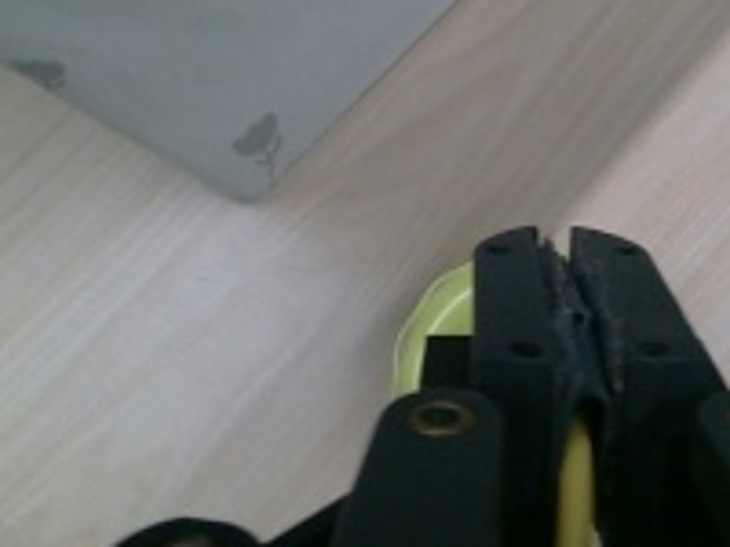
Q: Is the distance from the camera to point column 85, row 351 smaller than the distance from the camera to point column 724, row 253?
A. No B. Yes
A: A.
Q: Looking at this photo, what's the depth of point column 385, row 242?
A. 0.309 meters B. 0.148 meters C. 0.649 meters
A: A.
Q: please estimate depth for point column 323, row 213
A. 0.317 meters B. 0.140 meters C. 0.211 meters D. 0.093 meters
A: A.
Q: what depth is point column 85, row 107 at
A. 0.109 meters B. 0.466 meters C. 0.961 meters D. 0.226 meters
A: D.
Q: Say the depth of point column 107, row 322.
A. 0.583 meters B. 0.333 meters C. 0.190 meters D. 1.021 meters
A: B.
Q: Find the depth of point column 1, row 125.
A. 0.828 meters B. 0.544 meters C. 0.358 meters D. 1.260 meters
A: C.
